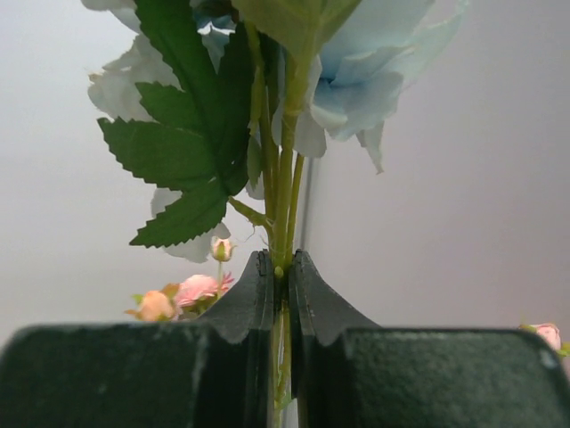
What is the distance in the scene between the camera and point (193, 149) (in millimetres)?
91

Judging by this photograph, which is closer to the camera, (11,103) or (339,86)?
(339,86)

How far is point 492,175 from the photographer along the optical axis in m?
0.444

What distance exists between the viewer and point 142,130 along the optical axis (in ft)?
0.275

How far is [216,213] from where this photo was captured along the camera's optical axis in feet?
0.345

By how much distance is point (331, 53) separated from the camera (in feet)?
0.281

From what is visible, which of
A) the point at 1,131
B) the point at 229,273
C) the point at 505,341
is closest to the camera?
the point at 505,341

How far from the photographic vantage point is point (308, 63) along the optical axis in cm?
8.2

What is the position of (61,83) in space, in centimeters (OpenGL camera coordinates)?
(-29.6, 17.8, -45.2)

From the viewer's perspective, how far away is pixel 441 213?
448 millimetres

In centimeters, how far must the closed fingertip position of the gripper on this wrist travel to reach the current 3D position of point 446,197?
36.6

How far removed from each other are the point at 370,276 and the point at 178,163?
1.402ft

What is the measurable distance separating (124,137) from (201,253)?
44mm

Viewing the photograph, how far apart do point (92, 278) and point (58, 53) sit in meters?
0.303

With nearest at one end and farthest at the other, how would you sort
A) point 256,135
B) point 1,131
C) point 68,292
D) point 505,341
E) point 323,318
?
1. point 505,341
2. point 323,318
3. point 256,135
4. point 1,131
5. point 68,292

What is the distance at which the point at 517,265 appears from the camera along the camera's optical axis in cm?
45.9

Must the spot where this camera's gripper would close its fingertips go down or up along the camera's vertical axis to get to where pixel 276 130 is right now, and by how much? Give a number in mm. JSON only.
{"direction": "up", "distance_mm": 43}

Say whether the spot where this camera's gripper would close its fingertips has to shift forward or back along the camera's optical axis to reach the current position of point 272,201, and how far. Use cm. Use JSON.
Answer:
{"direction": "back", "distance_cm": 3.6}

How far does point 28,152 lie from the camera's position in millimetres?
444

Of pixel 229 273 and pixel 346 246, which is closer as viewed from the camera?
pixel 346 246

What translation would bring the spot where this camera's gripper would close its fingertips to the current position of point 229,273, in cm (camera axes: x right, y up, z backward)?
(-9.2, -7.3, -42.6)

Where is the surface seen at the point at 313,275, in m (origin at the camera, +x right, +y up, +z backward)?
(0.009, -0.018, -0.114)

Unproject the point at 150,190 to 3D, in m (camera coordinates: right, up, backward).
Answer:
(-0.203, 0.042, -0.517)

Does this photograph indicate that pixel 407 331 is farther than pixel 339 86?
No

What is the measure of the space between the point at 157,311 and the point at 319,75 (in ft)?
0.726

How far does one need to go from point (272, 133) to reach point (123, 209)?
0.460 metres

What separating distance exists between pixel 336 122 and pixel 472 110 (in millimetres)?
427
